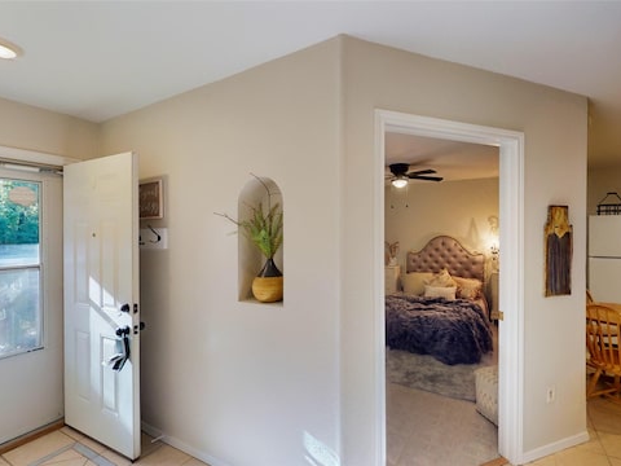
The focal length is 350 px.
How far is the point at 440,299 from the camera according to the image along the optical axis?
4620 mm

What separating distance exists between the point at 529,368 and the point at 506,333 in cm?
26

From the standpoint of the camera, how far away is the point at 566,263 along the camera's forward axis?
7.04 feet

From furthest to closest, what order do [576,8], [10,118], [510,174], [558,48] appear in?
1. [10,118]
2. [510,174]
3. [558,48]
4. [576,8]

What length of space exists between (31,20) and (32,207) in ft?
5.26

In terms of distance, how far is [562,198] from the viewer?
85.3 inches

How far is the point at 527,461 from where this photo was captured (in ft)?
6.77

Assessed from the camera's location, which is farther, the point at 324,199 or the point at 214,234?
the point at 214,234

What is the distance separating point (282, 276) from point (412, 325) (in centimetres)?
257

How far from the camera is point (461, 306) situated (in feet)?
13.9

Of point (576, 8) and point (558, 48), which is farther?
point (558, 48)

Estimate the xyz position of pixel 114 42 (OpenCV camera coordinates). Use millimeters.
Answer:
(-918, -907, 1795)

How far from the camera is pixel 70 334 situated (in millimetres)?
2820

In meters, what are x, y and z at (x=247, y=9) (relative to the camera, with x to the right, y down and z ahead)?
(-0.25, -0.91, 1.47)

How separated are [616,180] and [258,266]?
5.32 m

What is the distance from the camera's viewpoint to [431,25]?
151cm

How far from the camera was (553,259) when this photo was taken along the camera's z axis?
2.11m

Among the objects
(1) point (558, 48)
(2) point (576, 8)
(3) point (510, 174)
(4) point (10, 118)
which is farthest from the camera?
(4) point (10, 118)

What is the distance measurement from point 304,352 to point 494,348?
3.29 meters

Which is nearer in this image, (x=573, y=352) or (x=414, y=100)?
(x=414, y=100)

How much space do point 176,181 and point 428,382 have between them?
287 centimetres

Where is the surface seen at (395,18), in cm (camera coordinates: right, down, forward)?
(37, -92, 148)

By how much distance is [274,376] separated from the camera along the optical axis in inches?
76.6
